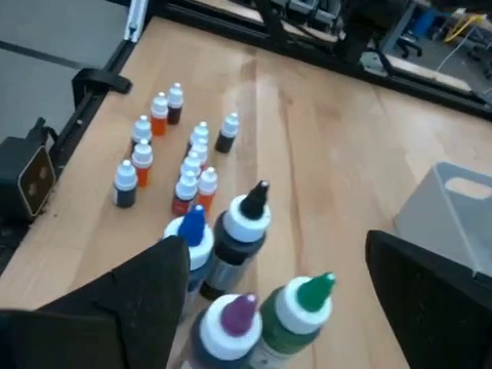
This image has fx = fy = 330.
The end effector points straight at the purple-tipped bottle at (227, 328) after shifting 20 millimeters left and 59 millimeters down.
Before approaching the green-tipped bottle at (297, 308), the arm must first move 16 millimeters right and 65 millimeters down.
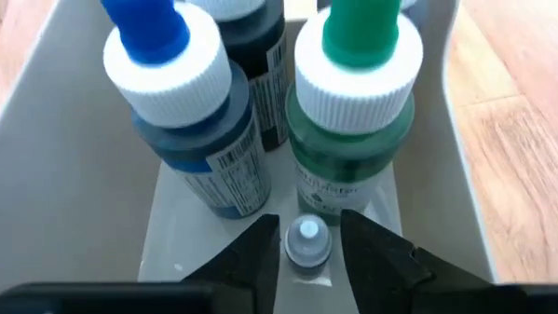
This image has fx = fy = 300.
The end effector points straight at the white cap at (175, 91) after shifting 34 millimeters left and 48 millimeters up.
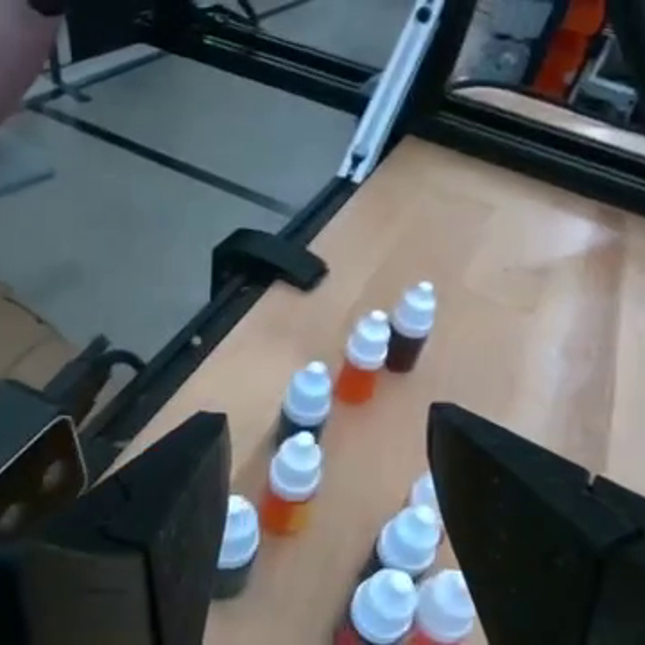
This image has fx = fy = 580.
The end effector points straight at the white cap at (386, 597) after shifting 21 millimeters right and 76 millimeters down.
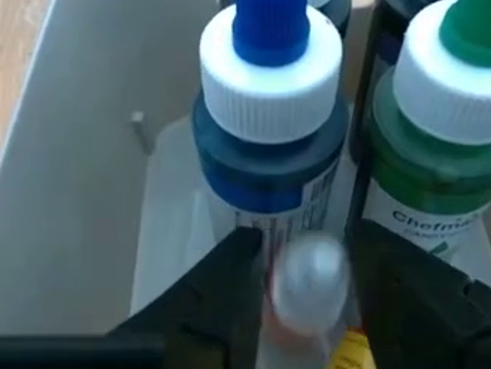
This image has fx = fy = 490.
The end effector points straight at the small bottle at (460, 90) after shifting 24 millimeters right and 37 millimeters up.
